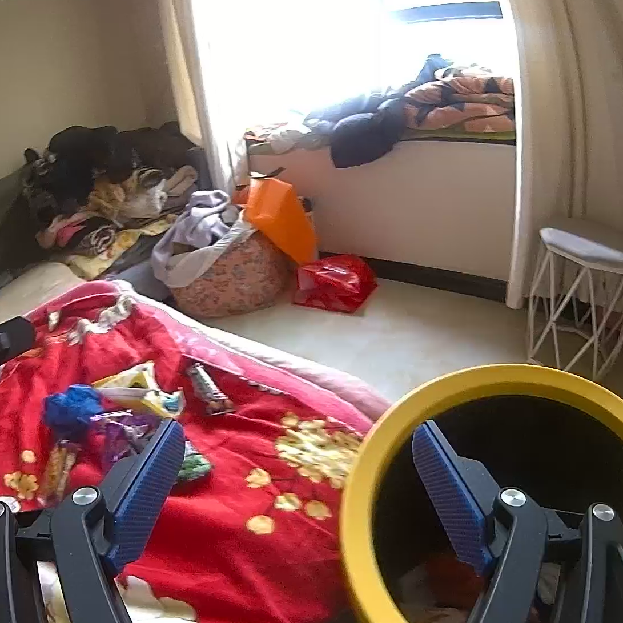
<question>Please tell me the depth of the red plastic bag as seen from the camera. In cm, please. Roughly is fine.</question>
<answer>Approx. 141 centimetres</answer>
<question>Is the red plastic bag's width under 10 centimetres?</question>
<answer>No</answer>
